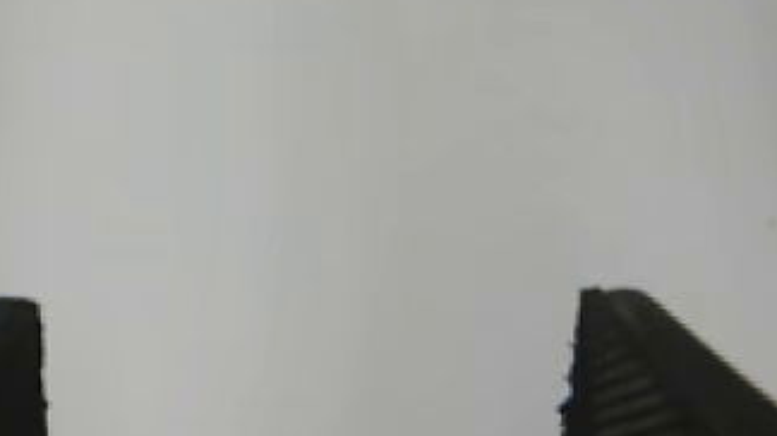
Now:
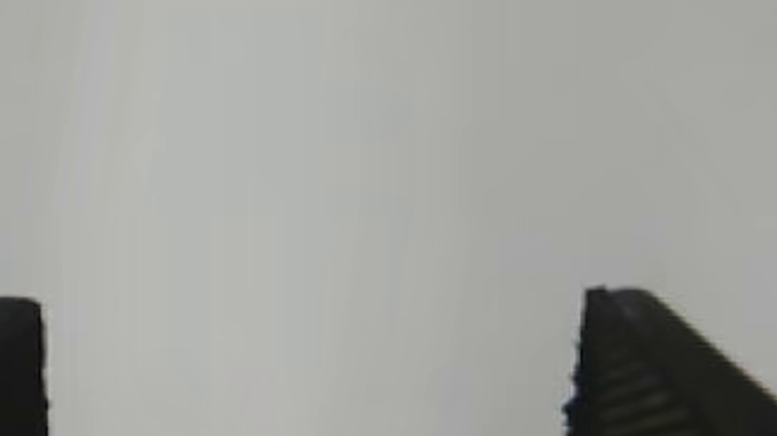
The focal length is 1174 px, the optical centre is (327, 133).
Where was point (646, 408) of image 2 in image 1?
on the gripper
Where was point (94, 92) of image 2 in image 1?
out of view
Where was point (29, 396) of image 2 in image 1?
on the gripper
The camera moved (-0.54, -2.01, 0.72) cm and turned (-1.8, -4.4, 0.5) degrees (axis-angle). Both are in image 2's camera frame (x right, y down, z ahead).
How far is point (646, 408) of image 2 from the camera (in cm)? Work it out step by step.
Match in image 1: it moves with the camera, so can't triangulate
Estimated depth ≈ 9.9 cm
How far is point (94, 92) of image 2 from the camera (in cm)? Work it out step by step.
Match in image 1: out of view, so can't triangulate
Estimated depth ≈ 38.1 cm
